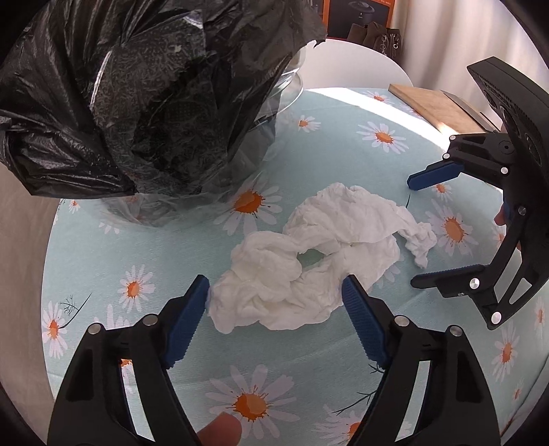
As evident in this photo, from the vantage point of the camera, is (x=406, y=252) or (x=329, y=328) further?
(x=406, y=252)

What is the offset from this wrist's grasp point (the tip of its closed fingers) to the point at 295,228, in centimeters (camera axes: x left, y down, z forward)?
(-1.4, -3.2, 0.1)

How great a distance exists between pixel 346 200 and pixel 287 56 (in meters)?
0.098

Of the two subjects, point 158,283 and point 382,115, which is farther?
point 382,115

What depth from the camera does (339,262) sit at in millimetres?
120

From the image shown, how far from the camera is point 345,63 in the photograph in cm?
32.3

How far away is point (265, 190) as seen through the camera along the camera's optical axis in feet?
0.570

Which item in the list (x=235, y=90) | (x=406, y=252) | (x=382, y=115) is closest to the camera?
(x=235, y=90)

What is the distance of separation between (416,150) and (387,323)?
0.230 metres

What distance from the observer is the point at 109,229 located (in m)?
0.159

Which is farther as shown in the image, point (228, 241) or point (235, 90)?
point (228, 241)

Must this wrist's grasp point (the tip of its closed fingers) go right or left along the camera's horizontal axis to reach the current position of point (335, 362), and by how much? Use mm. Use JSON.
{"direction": "right", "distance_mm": 37}

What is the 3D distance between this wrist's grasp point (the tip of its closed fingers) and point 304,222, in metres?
0.040

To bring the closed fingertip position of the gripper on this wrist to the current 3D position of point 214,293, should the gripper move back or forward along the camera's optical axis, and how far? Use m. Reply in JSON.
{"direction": "back", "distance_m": 0.022}

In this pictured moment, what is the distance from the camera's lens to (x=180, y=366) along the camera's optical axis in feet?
0.335

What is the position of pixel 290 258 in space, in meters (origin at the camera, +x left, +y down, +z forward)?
(-0.009, 0.019, 0.113)

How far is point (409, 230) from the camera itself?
0.136 m

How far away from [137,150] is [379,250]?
5.62 inches

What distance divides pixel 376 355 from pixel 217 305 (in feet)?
0.267

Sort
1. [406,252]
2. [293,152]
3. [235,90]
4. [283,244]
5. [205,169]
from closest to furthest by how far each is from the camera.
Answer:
1. [235,90]
2. [205,169]
3. [283,244]
4. [406,252]
5. [293,152]

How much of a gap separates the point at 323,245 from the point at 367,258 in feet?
0.103

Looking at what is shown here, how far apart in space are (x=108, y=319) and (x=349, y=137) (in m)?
0.293

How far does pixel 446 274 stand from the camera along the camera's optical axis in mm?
97

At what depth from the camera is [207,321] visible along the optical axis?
0.119 metres

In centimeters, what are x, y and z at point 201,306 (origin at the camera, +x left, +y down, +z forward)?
(3.7, 4.3, 9.9)

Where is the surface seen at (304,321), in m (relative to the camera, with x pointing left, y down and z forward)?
(-0.018, 0.056, 0.109)

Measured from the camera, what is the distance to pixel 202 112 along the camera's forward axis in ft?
0.212
